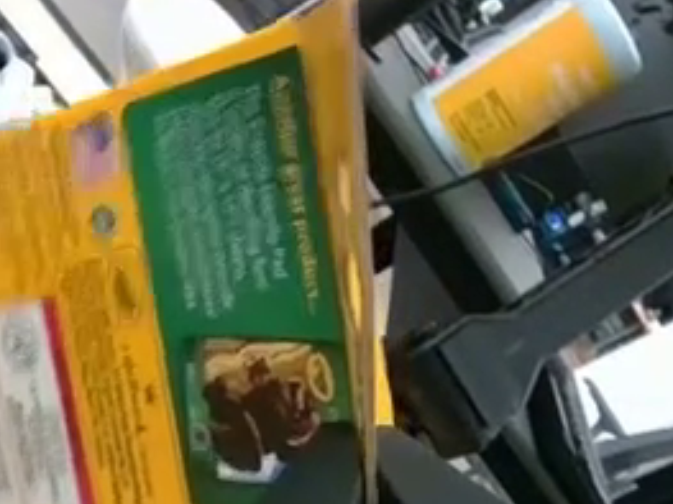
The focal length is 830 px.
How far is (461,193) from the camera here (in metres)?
0.919

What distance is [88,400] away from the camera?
14.3cm

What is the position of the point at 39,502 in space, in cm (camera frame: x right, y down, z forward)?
(-5.6, 4.8, 15.1)

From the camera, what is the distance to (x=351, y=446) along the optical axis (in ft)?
0.318

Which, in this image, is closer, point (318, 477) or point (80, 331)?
point (318, 477)

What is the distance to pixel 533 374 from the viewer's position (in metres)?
0.549

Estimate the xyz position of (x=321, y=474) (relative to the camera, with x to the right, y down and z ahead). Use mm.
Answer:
(-2, 24, 86)

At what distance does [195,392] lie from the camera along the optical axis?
0.130 m

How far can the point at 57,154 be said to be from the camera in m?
0.144

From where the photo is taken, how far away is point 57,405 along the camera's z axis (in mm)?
147

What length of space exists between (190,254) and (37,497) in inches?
2.38

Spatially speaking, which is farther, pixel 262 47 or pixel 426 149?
pixel 426 149

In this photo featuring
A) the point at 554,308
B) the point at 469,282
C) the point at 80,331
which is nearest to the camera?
the point at 80,331

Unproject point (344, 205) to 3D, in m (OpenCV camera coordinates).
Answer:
(0.001, -0.006, 0.113)

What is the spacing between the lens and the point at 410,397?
21.02 inches

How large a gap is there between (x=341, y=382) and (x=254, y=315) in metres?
0.018

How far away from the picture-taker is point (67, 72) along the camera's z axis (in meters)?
0.570

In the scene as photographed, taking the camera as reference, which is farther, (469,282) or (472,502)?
(469,282)

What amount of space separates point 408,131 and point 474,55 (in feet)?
0.373

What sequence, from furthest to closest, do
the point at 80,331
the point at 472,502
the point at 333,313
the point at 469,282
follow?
the point at 469,282 → the point at 80,331 → the point at 333,313 → the point at 472,502

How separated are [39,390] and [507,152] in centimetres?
80.9

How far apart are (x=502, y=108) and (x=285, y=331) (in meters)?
0.798

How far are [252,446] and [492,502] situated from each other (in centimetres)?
5.3
